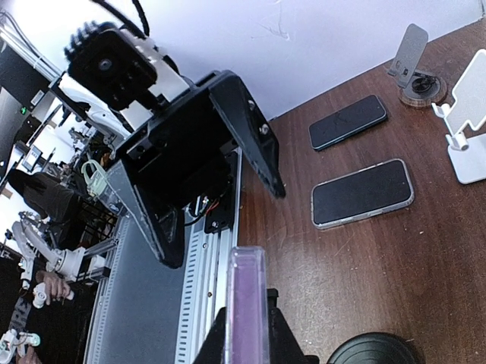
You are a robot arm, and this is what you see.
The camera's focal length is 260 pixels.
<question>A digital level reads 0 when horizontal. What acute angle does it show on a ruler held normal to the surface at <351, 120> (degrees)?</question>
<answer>88</answer>
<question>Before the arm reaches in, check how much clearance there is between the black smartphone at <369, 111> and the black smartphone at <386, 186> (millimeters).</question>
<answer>80</answer>
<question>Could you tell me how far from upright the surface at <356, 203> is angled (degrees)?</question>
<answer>88</answer>
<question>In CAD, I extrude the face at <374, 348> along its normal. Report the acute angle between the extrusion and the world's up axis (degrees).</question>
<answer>3</answer>
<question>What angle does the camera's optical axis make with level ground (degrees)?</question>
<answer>38</answer>
